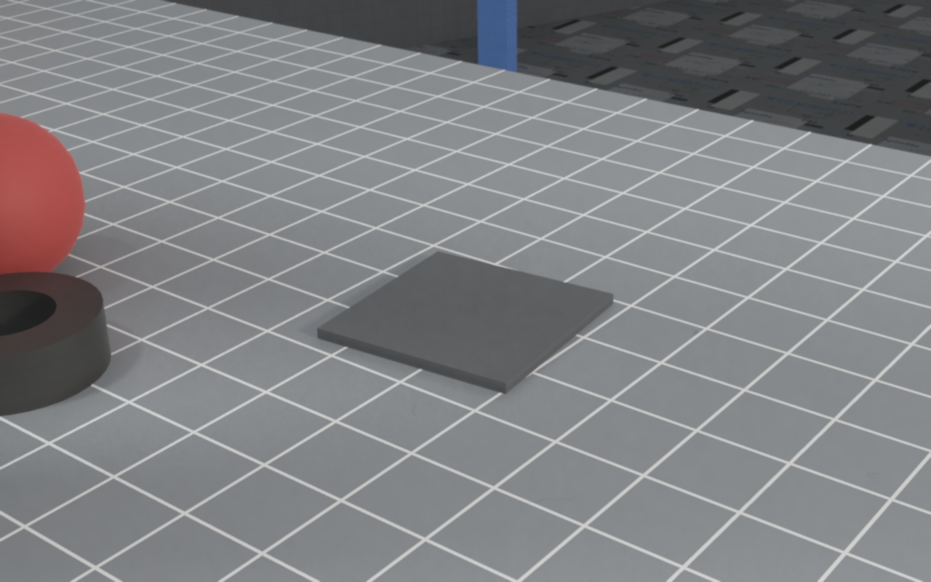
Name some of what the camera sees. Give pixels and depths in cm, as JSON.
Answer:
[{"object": "tile", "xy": [468, 320], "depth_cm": 43.7}]

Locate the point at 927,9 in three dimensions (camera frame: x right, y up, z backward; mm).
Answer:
(1247, 760, -3670)

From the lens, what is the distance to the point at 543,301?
449mm

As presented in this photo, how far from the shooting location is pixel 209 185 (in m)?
0.561

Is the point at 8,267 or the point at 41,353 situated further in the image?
the point at 8,267

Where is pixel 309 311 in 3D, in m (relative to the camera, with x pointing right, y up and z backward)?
(-0.052, -0.007, -0.454)

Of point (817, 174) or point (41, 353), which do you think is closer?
point (41, 353)

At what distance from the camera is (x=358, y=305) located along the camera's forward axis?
0.448 m

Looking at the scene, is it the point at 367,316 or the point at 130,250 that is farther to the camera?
the point at 130,250

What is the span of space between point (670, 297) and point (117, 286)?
0.191 meters

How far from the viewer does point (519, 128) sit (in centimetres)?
62.0

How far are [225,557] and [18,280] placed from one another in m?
0.149

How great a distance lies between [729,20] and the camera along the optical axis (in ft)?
11.819

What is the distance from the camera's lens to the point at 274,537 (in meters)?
0.339

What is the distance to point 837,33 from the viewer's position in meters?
3.466

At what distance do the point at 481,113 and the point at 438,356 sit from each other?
0.247m

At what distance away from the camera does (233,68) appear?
715 mm
